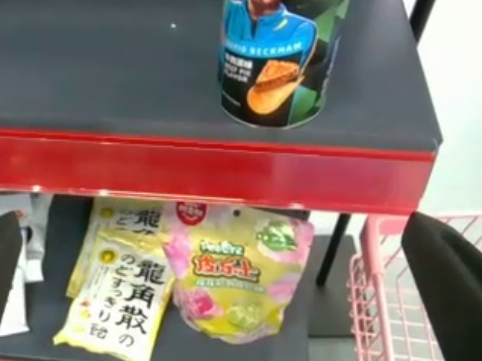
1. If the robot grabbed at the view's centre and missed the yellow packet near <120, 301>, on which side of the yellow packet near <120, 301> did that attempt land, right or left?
right
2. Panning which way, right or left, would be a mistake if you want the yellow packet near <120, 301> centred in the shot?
right
